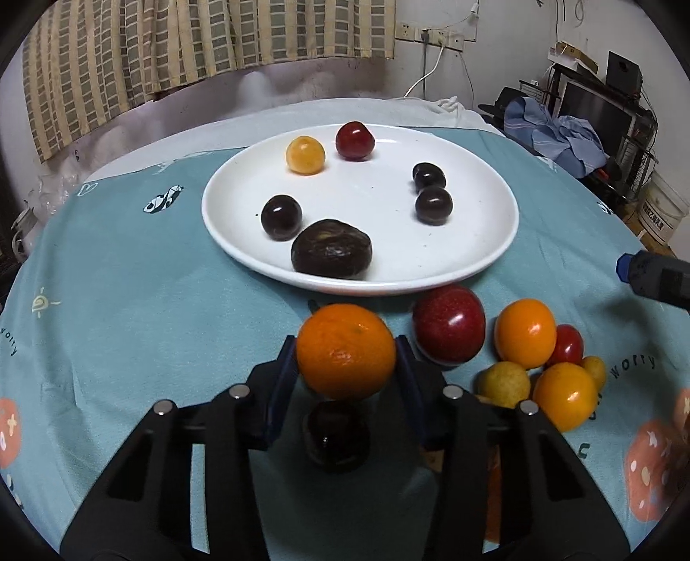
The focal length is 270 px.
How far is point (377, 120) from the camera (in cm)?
39.8
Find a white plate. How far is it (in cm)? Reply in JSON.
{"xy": [474, 241], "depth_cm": 17.7}
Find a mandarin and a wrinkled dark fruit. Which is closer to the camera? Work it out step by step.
Mandarin: pixel (346, 351), depth ≈ 9.7 cm
Wrinkled dark fruit: pixel (330, 253), depth ≈ 13.4 cm
Compare the depths: 9.7 < 13.4
Closer: mandarin
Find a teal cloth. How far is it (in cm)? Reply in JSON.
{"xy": [151, 327], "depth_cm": 13.6}
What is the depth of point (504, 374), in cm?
10.1
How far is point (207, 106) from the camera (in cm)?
72.6
